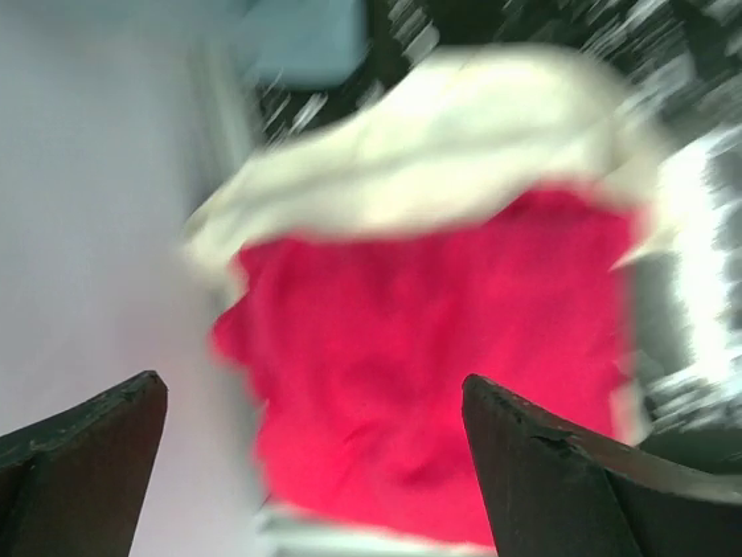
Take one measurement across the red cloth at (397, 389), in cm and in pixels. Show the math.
Physical size ≈ 20.7 cm
Opposite edges: (262, 415), (626, 346)
Size in pixels = √((626 - 262)² + (415 - 346)²) = 370 px
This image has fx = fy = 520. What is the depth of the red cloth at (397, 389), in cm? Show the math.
Depth = focal length · physical size / size in pixels = 520 · 20.7 / 370 = 29.1 cm
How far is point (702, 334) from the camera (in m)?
0.28
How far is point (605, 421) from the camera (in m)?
0.27
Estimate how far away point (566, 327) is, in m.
0.27
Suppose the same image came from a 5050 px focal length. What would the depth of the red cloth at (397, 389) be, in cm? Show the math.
Depth = focal length · physical size / size in pixels = 5050 · 20.7 / 370 = 282.5 cm
